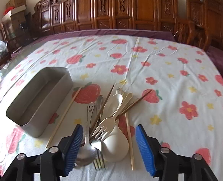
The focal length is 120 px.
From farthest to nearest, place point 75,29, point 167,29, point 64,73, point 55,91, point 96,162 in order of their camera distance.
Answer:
point 75,29, point 167,29, point 64,73, point 55,91, point 96,162

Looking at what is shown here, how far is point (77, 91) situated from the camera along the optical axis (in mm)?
319

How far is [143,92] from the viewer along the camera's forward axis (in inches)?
11.85

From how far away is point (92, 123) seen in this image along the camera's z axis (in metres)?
0.245

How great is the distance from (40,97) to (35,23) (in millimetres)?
1924

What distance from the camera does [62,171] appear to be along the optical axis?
2.24 inches

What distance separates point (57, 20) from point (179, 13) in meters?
1.537

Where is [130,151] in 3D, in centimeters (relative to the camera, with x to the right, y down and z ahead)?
(3.4, 11.2, 19.3)

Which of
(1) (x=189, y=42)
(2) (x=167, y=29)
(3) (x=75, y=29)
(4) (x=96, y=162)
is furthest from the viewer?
(3) (x=75, y=29)

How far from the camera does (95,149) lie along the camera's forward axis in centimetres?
17.8

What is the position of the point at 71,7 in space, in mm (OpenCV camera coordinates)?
(-500, -1085, 1182)

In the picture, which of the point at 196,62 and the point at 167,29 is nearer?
the point at 196,62

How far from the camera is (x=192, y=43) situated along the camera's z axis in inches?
23.13

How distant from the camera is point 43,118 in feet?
0.762

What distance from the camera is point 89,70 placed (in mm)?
394

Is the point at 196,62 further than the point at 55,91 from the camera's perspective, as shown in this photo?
Yes

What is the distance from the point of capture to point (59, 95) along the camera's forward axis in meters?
0.286

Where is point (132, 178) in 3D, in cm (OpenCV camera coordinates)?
(3.7, 14.7, 15.7)

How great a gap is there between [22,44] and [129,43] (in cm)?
176.6

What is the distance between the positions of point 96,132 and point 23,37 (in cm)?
200.0

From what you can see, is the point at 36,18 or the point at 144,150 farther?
the point at 36,18

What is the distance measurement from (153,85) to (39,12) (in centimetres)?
202.3

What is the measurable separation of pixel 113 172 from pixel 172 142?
0.126 meters
